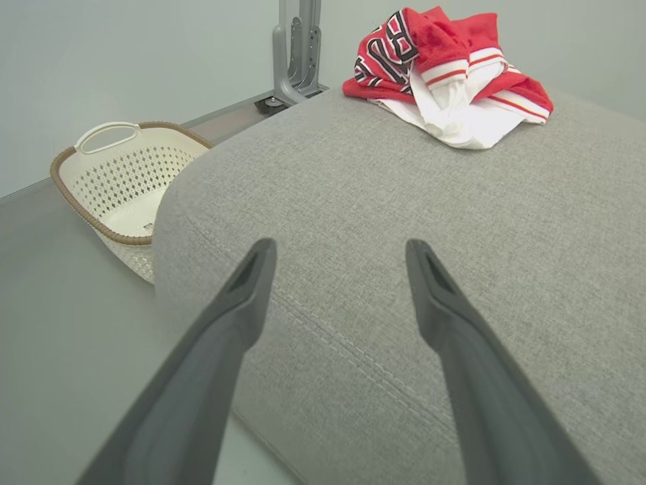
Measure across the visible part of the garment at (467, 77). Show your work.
Physical span: about 19.0 cm
Opposite edges: (374, 31), (547, 116)
Apparent span = sqrt((547 - 374)^2 + (116 - 31)^2) = 193 px
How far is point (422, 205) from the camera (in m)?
0.232
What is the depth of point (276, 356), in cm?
20.3
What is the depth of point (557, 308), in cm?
18.5
